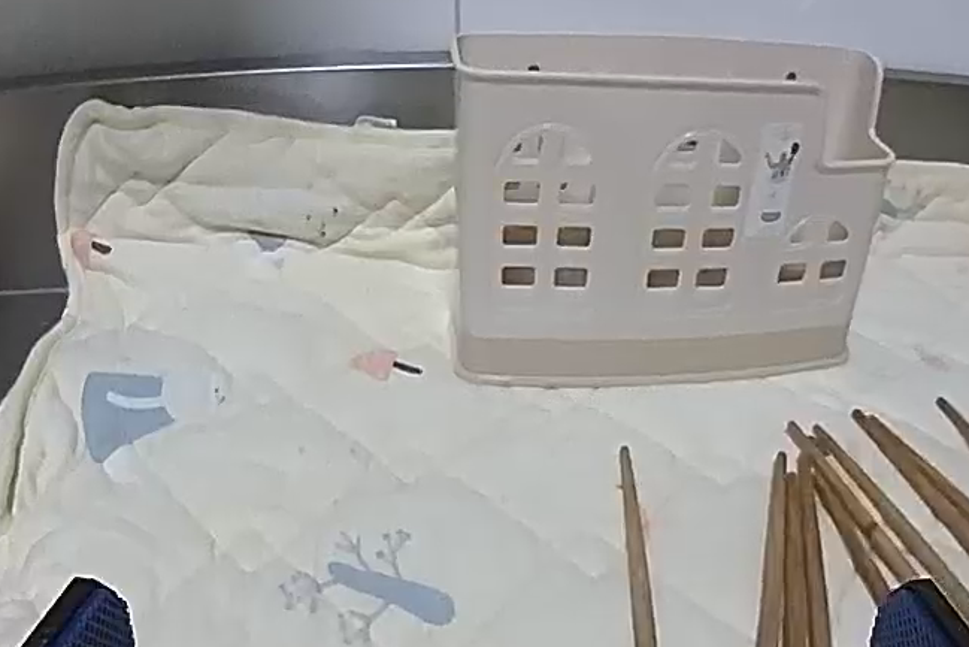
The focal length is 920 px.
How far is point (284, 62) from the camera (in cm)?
45.4
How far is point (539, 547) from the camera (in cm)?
32.4
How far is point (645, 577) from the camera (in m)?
0.311
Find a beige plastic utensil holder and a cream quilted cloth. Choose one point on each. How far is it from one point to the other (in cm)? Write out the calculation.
Beige plastic utensil holder: pixel (662, 217), depth ≈ 37.1 cm
Cream quilted cloth: pixel (345, 411), depth ≈ 38.5 cm
Difference across the image ≈ 15.4 cm
Depth difference = 38.5 - 37.1 = 1.4 cm
Straight-line distance = sqrt(difference across the image^2 + depth difference^2) = sqrt(15.4^2 + 1.4^2) = 15.5 cm
